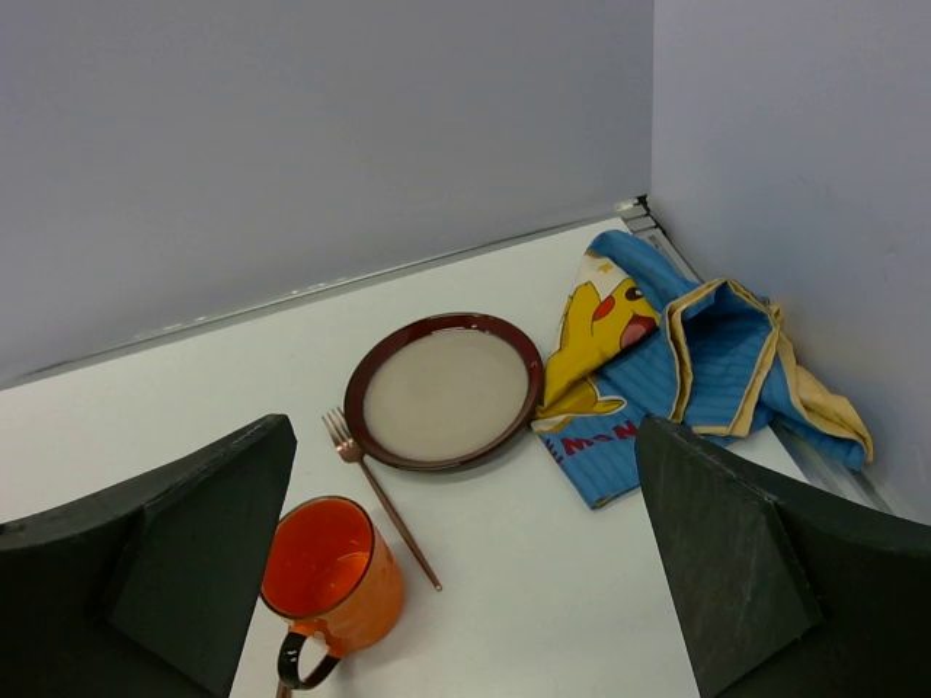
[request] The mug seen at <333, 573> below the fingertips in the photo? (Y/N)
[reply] Y
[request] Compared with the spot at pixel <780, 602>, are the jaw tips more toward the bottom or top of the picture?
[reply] Top
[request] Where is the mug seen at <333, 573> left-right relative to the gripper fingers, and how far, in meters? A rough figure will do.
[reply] Left: 0.10 meters
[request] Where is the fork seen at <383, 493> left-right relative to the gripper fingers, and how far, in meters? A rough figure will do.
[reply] Left: 0.07 meters
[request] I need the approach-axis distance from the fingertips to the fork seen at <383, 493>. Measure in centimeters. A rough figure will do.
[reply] ~16 centimeters
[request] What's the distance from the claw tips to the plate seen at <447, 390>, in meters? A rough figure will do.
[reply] ~0.44 meters
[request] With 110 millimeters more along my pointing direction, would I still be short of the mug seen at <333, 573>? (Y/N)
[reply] N
